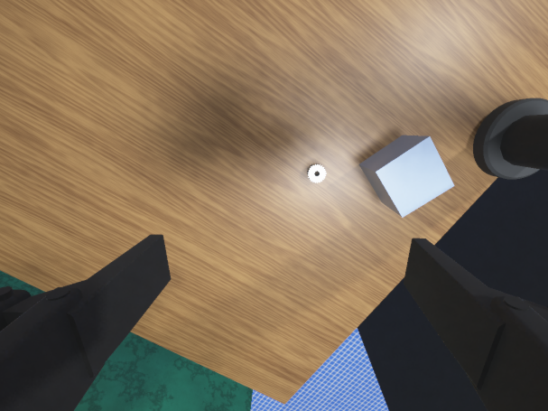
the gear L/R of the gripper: Right
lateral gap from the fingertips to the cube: Right by 12.0 cm
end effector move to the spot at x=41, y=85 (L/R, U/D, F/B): Left by 27.9 cm, up by 9.3 cm and forward by 21.7 cm
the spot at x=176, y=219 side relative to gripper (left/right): Left
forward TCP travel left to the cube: 17.1 cm
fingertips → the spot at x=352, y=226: 25.4 cm
